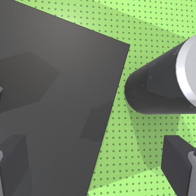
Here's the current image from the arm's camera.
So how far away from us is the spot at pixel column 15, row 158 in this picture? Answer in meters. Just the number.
0.087
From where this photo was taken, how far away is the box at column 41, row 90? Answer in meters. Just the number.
0.138
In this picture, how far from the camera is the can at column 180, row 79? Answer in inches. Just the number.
5.4
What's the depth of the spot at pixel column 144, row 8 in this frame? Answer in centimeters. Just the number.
27.3
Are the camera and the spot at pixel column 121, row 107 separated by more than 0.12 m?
Yes
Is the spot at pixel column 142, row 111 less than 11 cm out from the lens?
No
